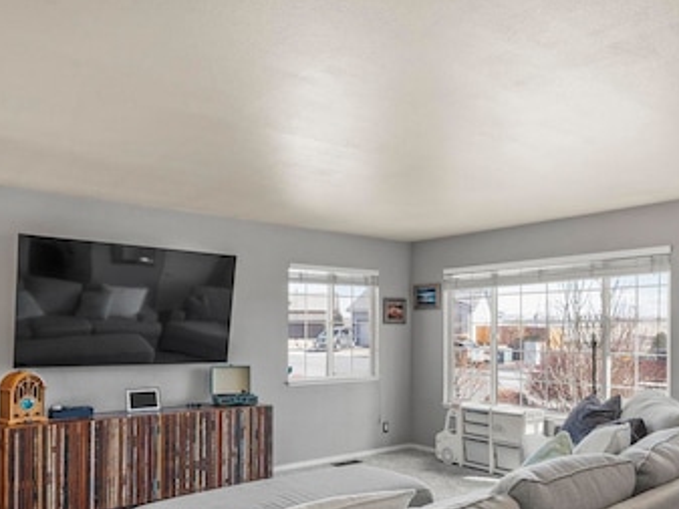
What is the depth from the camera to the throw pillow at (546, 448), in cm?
293.0
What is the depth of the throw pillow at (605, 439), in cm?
297.7
